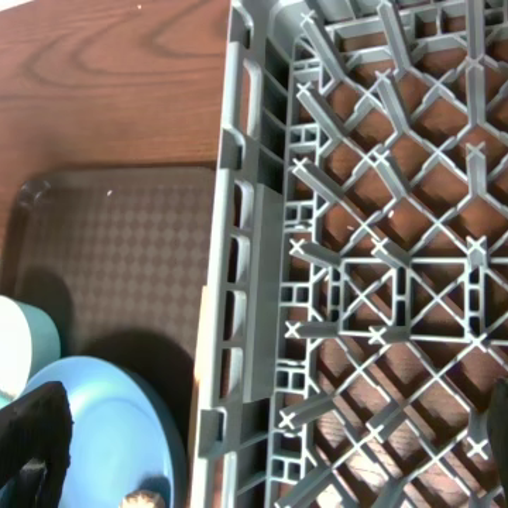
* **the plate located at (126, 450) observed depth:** 41.9cm
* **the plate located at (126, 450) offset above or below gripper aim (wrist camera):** down 26.9cm
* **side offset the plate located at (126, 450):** left 14.6cm
